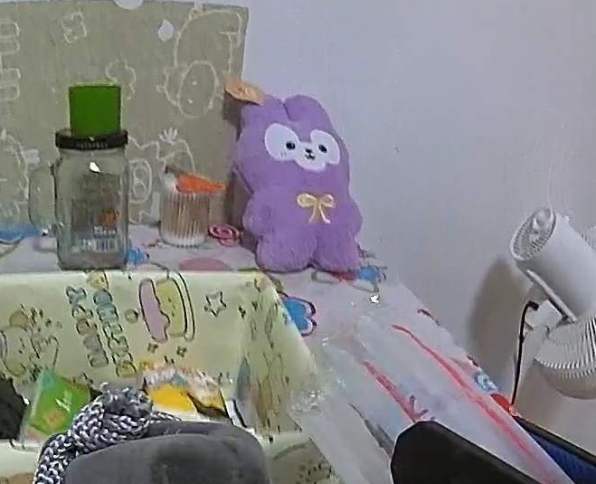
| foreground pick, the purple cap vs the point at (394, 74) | no purple cap in this image |
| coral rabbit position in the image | no coral rabbit in this image |
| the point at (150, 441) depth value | 0.077 m |
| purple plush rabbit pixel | (299, 191) |
